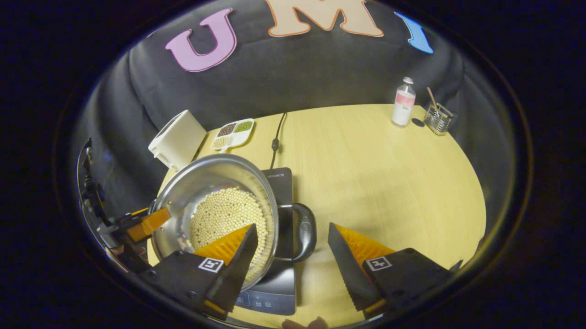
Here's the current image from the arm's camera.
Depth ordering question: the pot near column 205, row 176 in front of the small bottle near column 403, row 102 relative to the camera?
Yes
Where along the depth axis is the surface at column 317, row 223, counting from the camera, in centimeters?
Around 26.9 centimeters
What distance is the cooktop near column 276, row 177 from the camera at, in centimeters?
Around 28.1 centimeters
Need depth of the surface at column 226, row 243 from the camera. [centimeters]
Around 10.0 centimeters
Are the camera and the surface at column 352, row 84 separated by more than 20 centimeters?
Yes
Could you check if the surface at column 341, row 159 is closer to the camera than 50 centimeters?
Yes
